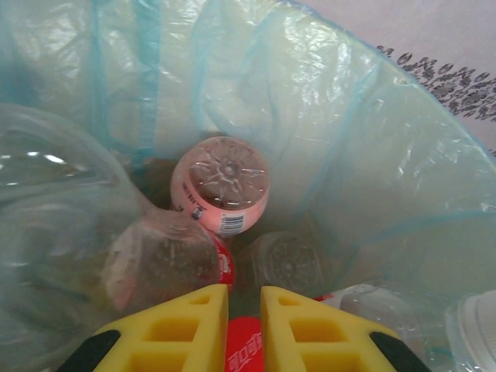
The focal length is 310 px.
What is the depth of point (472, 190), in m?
0.15
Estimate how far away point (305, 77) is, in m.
0.17
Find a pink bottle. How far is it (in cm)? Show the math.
Location: (221, 182)
Edge pixels: (182, 158), (263, 209)
Apparent span = √((263 − 182)² + (209 − 158)²) = 96 px
Actual span ≈ 6.2 cm
Depth = focal length × actual span / apparent span = 310 × 6.2 / 96 = 20.0 cm
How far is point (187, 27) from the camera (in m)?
0.14
